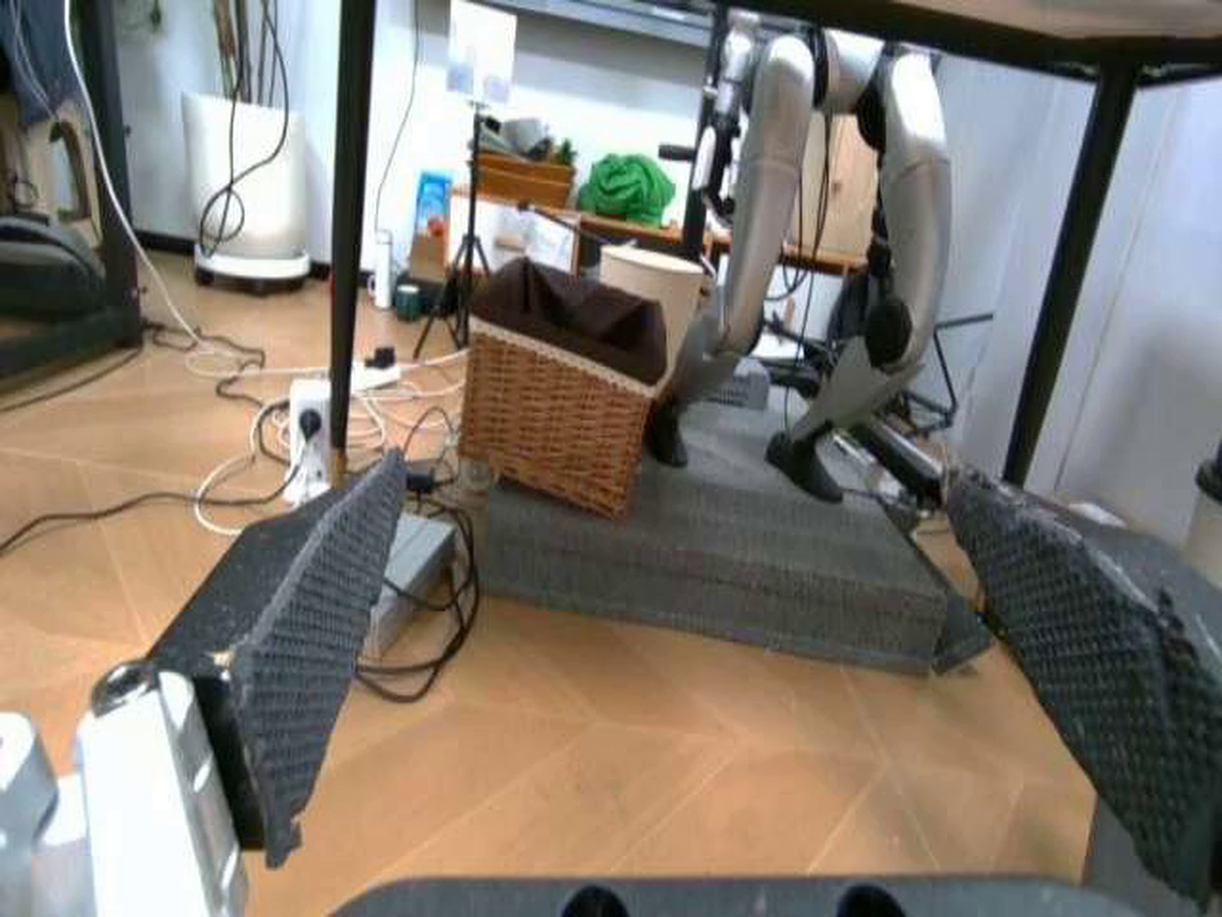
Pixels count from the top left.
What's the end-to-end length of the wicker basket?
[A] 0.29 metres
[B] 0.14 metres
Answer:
[A]
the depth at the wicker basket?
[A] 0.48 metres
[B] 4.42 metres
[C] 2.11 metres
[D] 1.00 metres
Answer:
[D]
